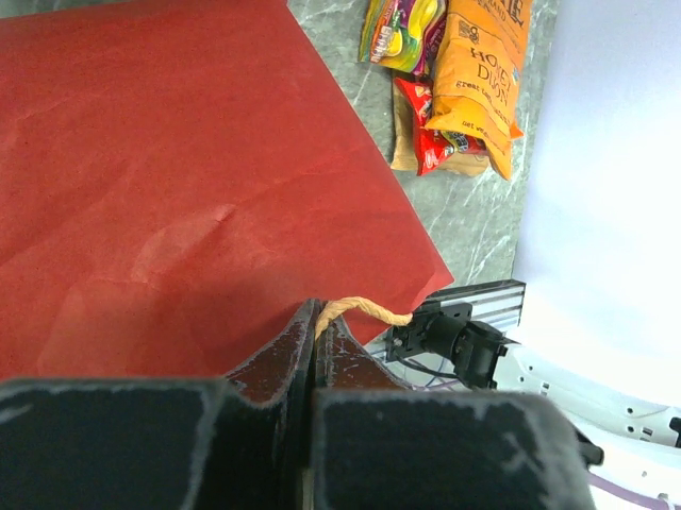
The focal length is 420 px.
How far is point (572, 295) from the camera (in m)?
0.779
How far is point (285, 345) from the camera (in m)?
0.101
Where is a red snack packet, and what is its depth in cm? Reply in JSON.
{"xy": [433, 146], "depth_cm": 48.8}
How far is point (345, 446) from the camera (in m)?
0.032
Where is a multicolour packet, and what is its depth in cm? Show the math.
Pixel: (402, 31)
Edge pixels: (365, 22), (441, 39)
Size in pixels = √((441 − 365)² + (39 − 22)²) = 78 px
Real size ≈ 9.2 cm
Depth = focal length × real size ÷ size in pixels = 420 × 9.2 ÷ 78 = 49.5 cm
